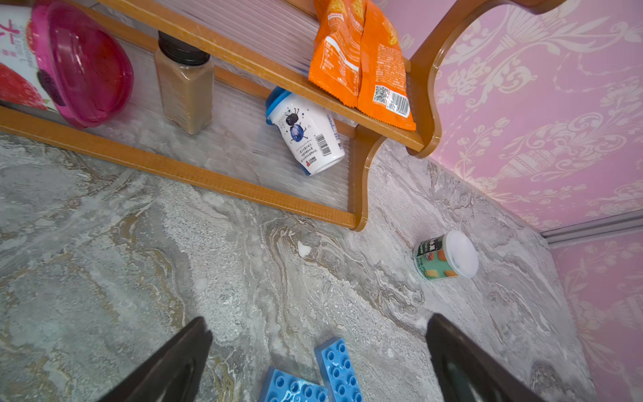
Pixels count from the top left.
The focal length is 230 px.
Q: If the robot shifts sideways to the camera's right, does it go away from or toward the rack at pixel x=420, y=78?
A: Toward
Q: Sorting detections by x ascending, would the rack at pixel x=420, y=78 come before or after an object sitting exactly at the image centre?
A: After
